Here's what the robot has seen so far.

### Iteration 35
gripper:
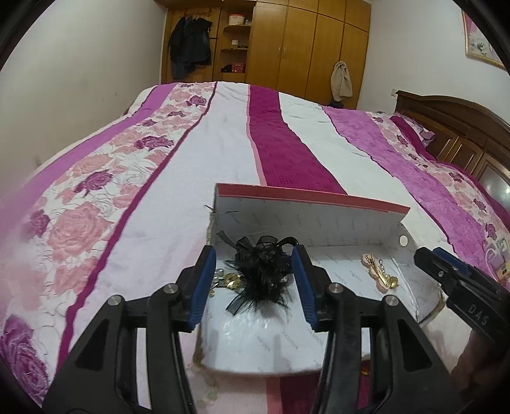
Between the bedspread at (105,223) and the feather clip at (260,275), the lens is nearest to the feather clip.
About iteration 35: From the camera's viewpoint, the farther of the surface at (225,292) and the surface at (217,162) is the surface at (217,162).

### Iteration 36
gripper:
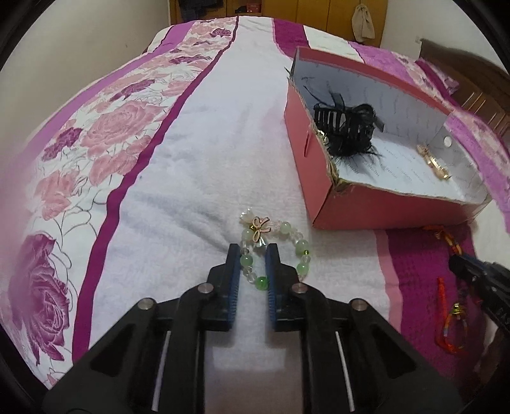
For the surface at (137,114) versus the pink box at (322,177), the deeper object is the surface at (137,114).
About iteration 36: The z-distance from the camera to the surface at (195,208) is 5.0 in.
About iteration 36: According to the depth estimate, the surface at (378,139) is 7.9 in from the camera.
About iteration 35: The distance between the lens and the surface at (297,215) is 8.5 in.
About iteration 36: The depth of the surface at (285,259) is 4.3 in.
